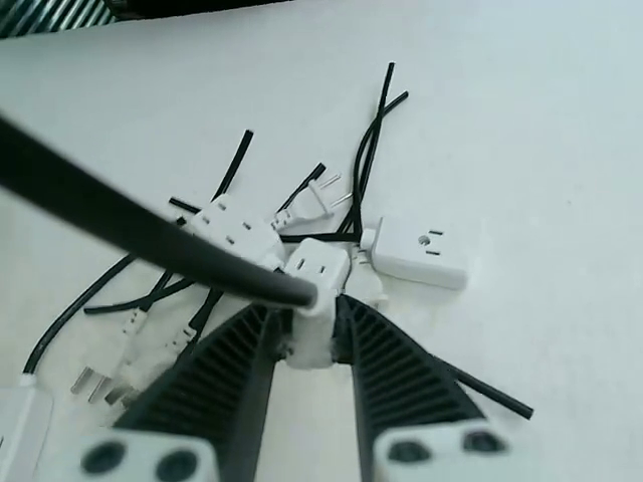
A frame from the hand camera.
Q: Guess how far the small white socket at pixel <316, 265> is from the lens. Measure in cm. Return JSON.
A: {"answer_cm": 23.9}
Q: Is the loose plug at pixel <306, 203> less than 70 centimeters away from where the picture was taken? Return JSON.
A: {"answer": true}
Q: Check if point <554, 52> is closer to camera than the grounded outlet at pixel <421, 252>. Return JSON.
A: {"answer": false}
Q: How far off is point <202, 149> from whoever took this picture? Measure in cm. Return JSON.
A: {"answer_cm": 32.5}
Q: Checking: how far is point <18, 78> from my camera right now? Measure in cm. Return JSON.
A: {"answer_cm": 43.8}
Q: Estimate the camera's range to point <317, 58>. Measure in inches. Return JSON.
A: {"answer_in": 13.9}
